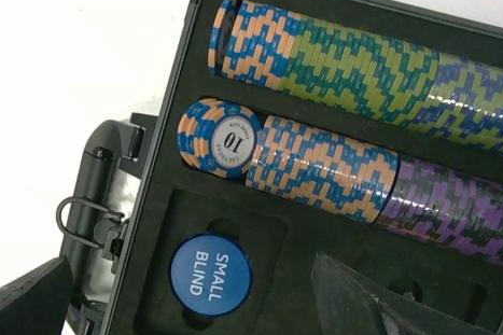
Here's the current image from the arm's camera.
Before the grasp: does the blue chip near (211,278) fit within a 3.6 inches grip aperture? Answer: yes
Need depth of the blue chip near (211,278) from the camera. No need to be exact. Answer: Around 10 inches.
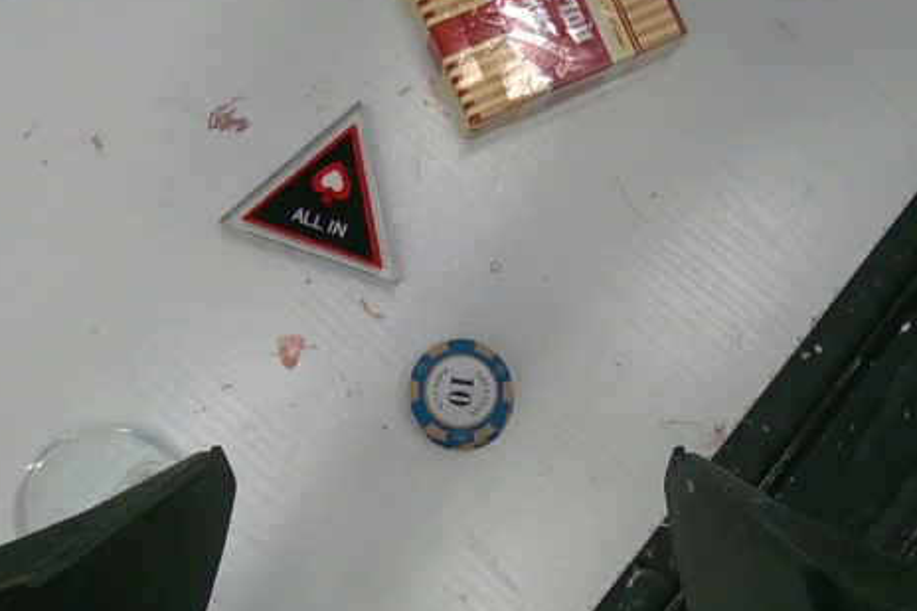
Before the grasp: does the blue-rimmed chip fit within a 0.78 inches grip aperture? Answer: no
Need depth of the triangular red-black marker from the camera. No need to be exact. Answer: Around 11 inches.
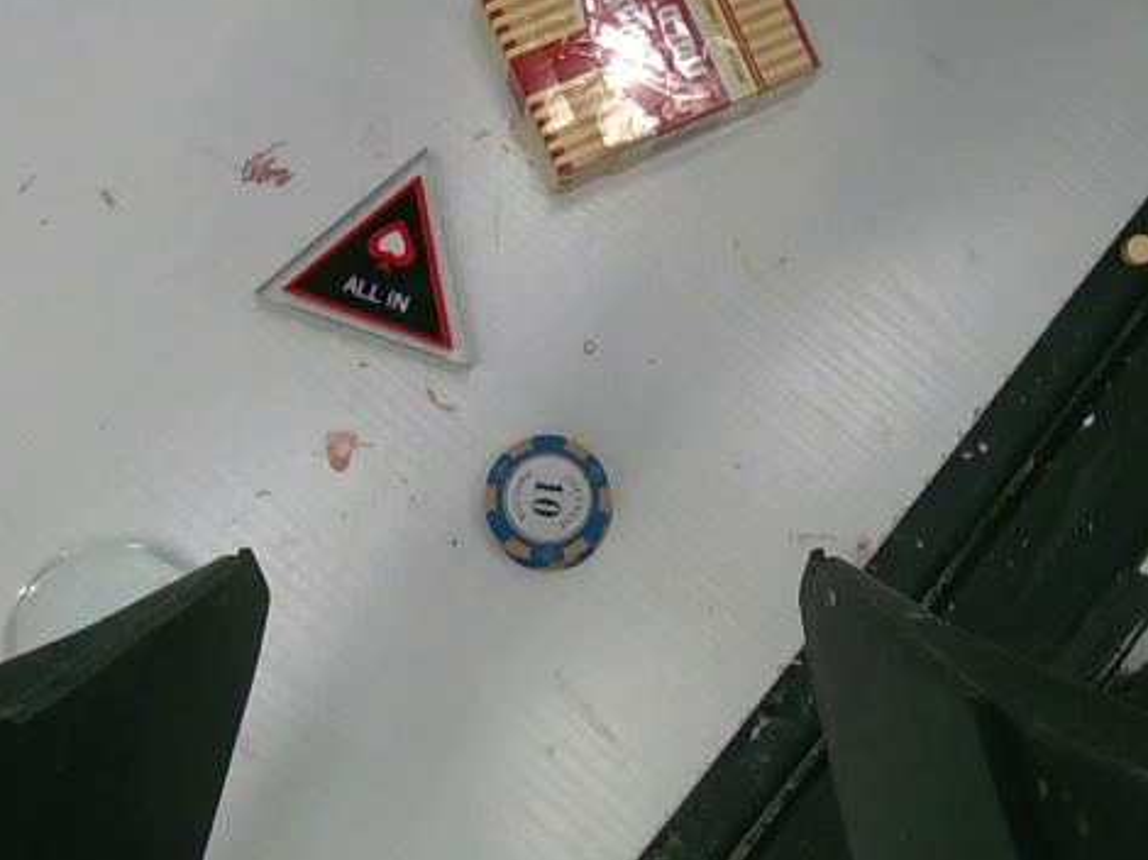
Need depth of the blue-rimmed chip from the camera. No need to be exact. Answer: Around 12 inches.
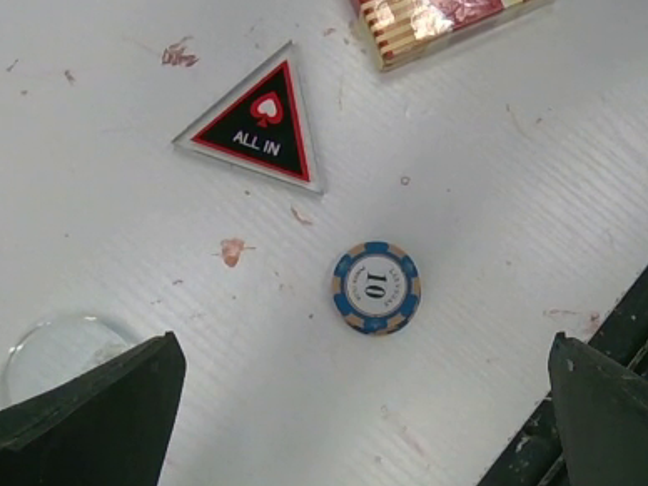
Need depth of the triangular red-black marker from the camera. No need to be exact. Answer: Around 11 inches.
